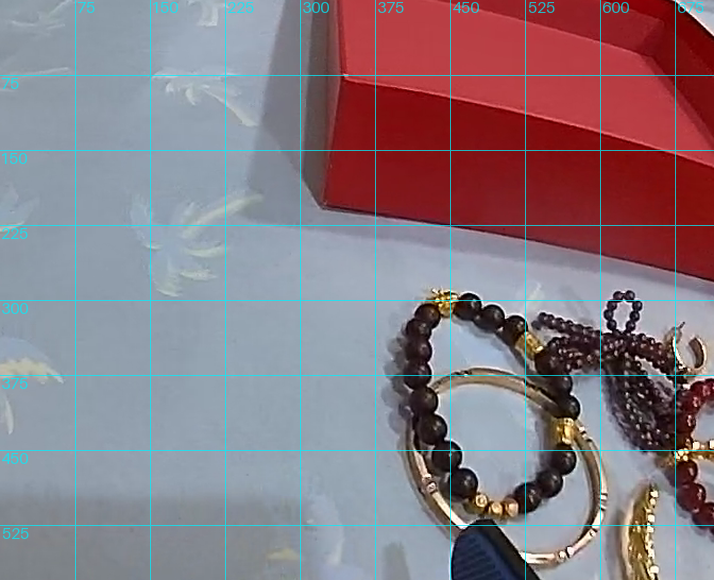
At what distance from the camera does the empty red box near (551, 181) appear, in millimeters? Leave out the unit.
209

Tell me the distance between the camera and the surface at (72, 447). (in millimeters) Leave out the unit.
145

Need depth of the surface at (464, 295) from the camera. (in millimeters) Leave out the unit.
201

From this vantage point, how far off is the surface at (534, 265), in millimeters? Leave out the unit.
223

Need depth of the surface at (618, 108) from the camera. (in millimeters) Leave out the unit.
335

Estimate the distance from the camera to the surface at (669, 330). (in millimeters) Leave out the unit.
214

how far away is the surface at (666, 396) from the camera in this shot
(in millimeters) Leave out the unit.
200

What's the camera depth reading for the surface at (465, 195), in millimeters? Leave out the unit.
215

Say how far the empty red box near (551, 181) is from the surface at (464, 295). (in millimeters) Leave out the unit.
50

